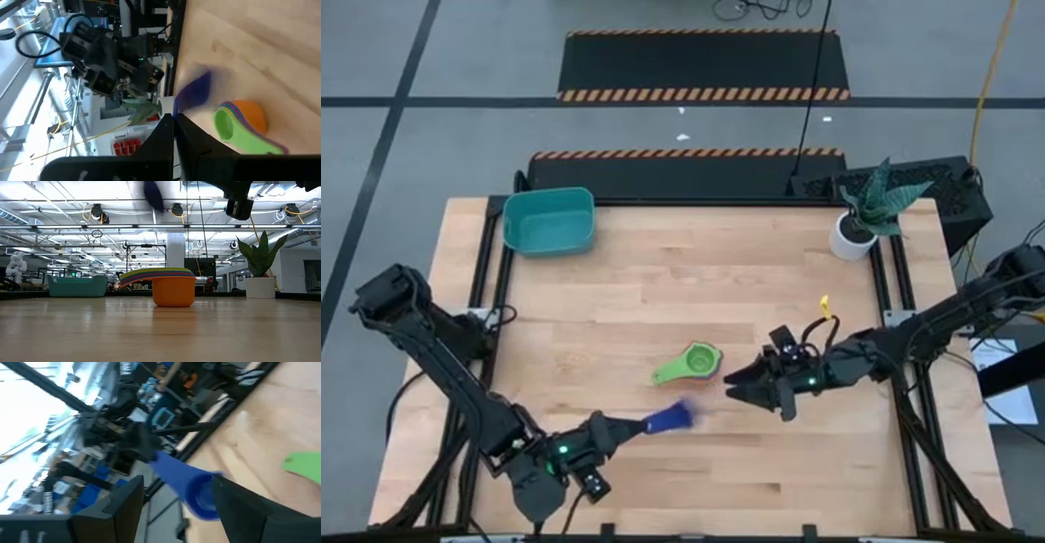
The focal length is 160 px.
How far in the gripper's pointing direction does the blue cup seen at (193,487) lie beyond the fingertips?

Around 1.6 in

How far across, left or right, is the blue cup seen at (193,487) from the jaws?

Right 0.8 in

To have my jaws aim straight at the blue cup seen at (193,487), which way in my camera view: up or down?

Down

